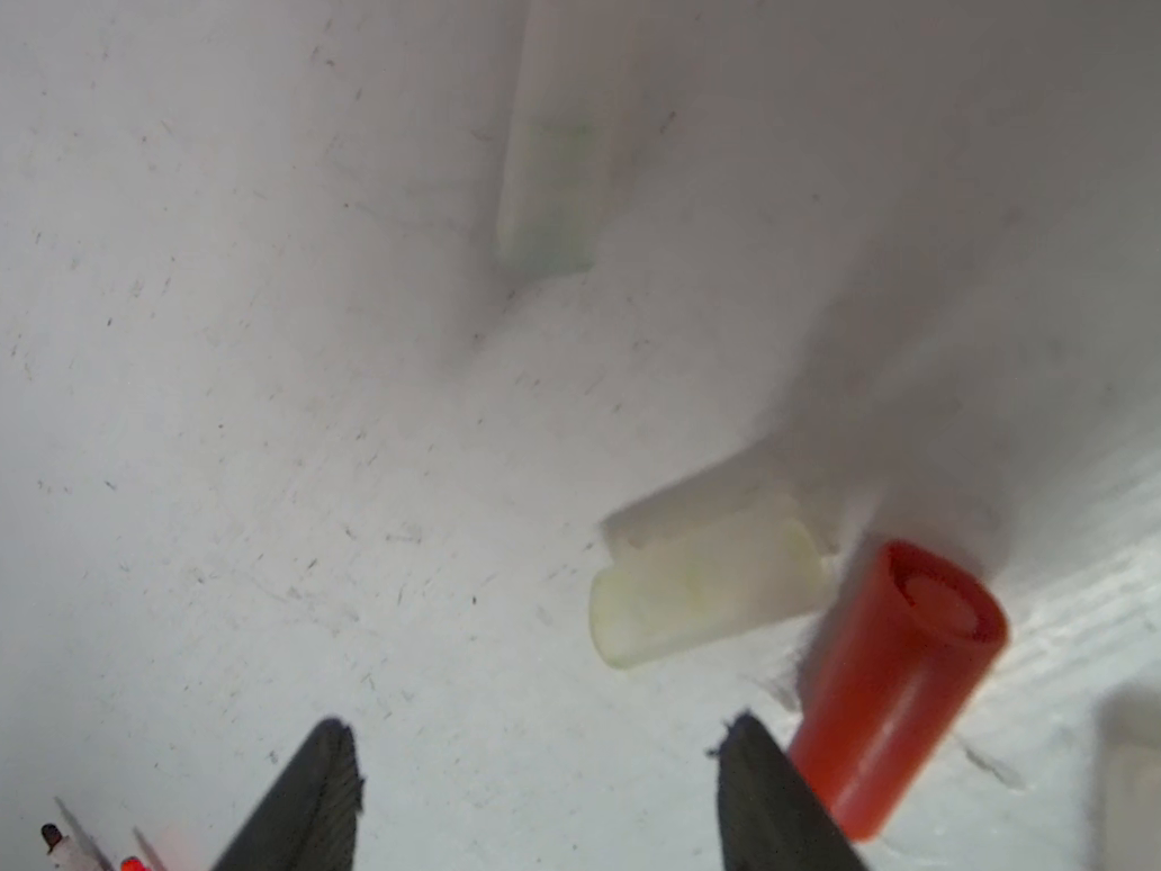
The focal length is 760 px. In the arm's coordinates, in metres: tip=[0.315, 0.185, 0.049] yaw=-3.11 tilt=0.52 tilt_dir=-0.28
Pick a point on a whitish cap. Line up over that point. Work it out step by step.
Whitish cap: pixel (707, 593)
Where the gripper would land: (655, 577)
Offset right in the picture ≈ 0.009 m
Offset up in the picture ≈ 0.000 m
Picture right, in the arm's axes = (cos(yaw), sin(yaw)) = (cos(-3.11), sin(-3.11)) = (-1.000, -0.032)
Picture up, in the arm's axes = (-sin(yaw), cos(yaw)) = (0.032, -1.000)
Move = offset right · picture right + offset up · picture up = 0.009 · (-1.000, -0.032) + 0.000 · (0.032, -1.000) = (-0.009, 0.000) m
Target = tip + move = (0.315, 0.185) + (-0.009, 0.000) = (0.306, 0.185) m
Distance to move = √((-0.009)² + 0.000²) = 0.009 m
Already lined up (within 0.02 m)? 0.009 < 0.02, so yes
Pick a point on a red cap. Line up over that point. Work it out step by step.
Red cap: pixel (896, 674)
Where the gripper would land: (655, 577)
Offset right in the picture ≈ 0.037 m
Offset up in the picture ≈ 0.006 m (measured parallel to the ground, though from here the point appears below the landing spot)
Picture right, in the arm's axes = (cos(yaw), sin(yaw)) = (cos(-3.11), sin(-3.11)) = (-1.000, -0.032)
Picture up, in the arm's axes = (-sin(yaw), cos(yaw)) = (0.032, -1.000)
Move = offset right · picture right + offset up · picture up = 0.037 · (-1.000, -0.032) + 0.006 · (0.032, -1.000) = (-0.037, -0.007) m
Target = tip + move = (0.315, 0.185) + (-0.037, -0.007) = (0.278, 0.178) m
Distance to move = √((-0.037)² + (-0.007)²) = 0.038 m
Already lined up (within 0.02 m)? 0.038 ≥ 0.02, so no
